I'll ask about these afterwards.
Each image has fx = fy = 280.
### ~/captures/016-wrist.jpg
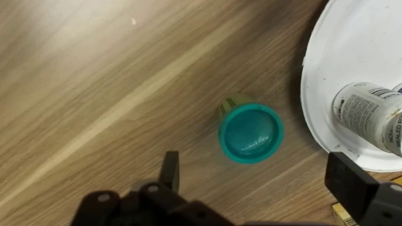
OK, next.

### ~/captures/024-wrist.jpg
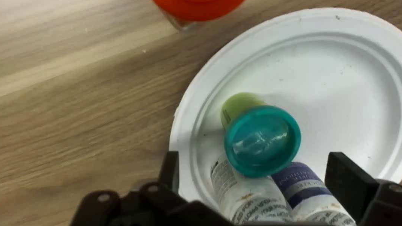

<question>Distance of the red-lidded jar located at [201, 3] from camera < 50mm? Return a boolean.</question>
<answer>false</answer>
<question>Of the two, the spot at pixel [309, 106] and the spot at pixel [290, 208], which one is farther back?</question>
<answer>spot at pixel [309, 106]</answer>
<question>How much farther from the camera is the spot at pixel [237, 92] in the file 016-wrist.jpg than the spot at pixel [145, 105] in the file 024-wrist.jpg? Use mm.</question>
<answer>39</answer>
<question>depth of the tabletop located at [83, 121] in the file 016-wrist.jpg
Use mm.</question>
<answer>258</answer>
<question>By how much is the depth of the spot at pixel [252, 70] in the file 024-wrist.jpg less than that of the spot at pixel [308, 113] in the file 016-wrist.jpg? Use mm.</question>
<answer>37</answer>
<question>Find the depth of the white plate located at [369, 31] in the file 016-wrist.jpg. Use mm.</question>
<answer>249</answer>
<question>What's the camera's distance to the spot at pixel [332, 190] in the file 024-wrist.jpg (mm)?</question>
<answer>151</answer>
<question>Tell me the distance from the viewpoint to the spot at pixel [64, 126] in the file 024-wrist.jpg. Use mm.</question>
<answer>219</answer>
